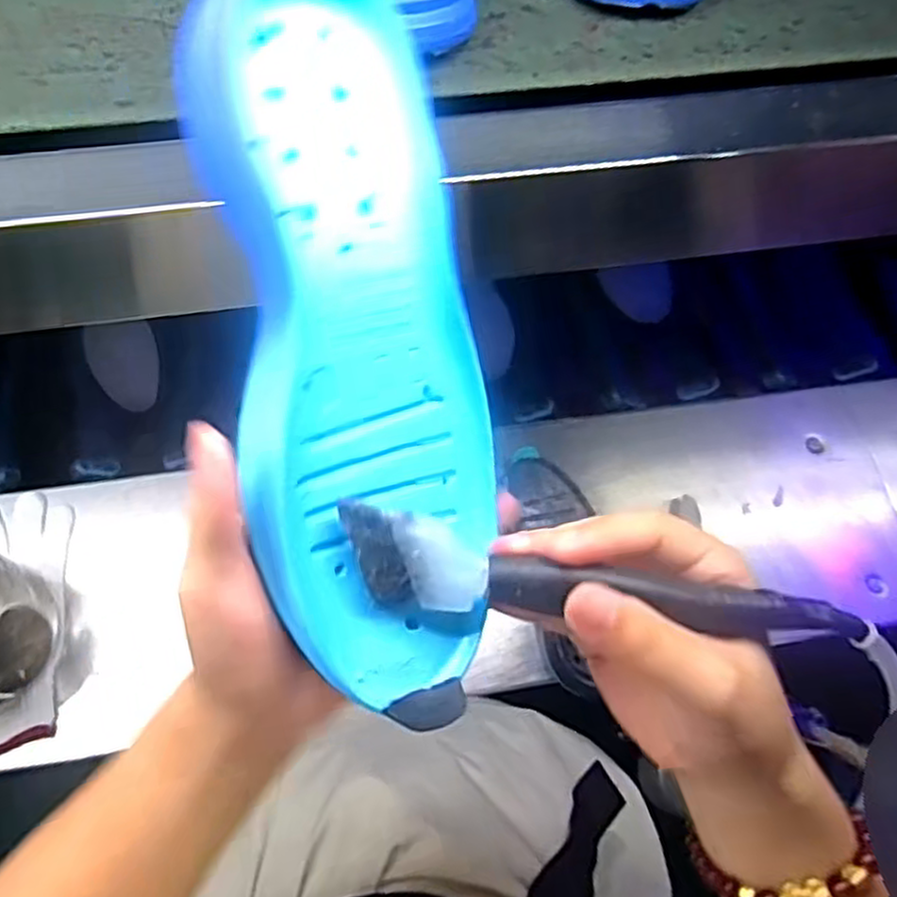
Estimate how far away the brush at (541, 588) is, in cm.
24.6
